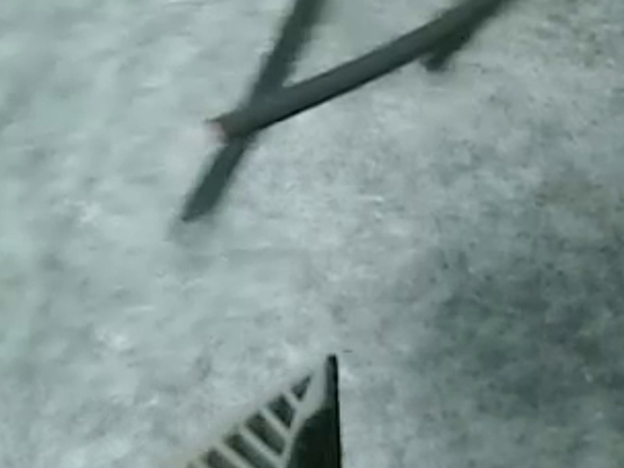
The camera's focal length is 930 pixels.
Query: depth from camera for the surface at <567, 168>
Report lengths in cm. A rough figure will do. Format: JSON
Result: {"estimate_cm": 14}
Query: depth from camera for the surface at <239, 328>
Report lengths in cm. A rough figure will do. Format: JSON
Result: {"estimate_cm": 14}
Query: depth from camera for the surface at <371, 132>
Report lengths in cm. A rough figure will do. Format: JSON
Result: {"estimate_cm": 14}
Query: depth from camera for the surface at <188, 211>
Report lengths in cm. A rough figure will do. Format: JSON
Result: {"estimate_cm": 15}
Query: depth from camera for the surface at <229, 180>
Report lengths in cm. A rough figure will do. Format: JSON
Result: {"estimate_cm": 15}
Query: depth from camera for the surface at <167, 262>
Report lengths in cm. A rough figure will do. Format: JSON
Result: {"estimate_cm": 15}
